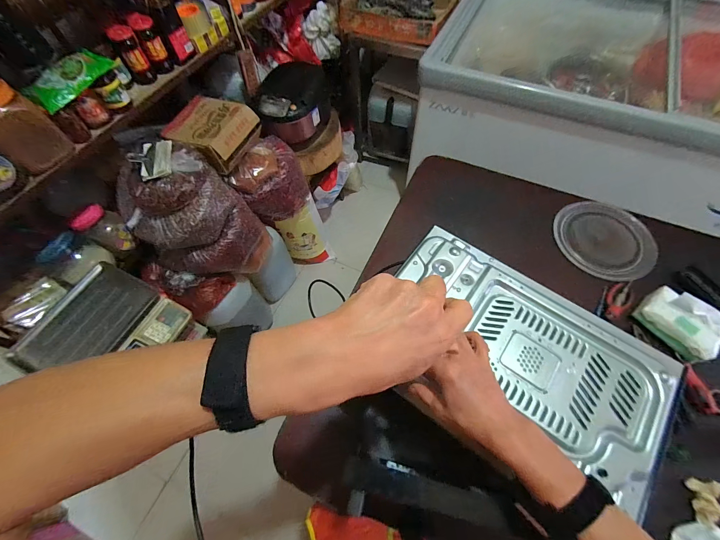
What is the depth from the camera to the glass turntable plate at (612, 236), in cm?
81.7
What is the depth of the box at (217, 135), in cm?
106.1
